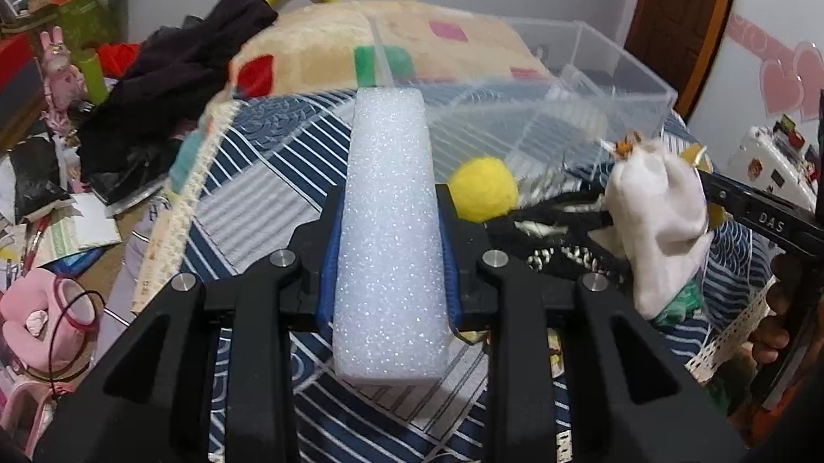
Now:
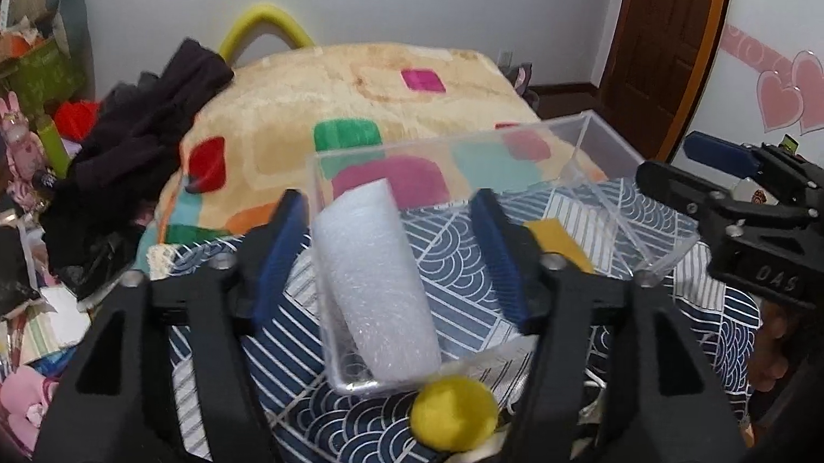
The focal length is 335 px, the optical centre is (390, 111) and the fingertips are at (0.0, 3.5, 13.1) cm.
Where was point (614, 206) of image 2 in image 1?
[608, 96]
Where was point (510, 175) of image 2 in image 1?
[517, 83]
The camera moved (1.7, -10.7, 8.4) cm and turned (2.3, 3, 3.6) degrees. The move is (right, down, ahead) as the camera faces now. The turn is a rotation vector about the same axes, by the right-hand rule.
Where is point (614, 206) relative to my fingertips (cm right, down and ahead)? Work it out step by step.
In image 1: (608, 96)
Lens distortion: too large to triangulate
Depth by eye ≈ 24.5 cm
Right of the camera ≈ 20.3 cm
Down from the camera ≈ 8.6 cm
From the fingertips = (right, down, depth) - fingertips = (20.3, 8.6, 24.5) - (0.0, 3.5, 13.1) = (20.3, 5.1, 11.4) cm
Between the fingers? no
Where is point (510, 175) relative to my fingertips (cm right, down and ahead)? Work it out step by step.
In image 1: (517, 83)
Lens distortion: too large to triangulate
Depth by eye ≈ 28.2 cm
Right of the camera ≈ 10.7 cm
Down from the camera ≈ 5.8 cm
From the fingertips = (right, down, depth) - fingertips = (10.7, 5.8, 28.2) - (0.0, 3.5, 13.1) = (10.7, 2.3, 15.1) cm
Between the fingers? no
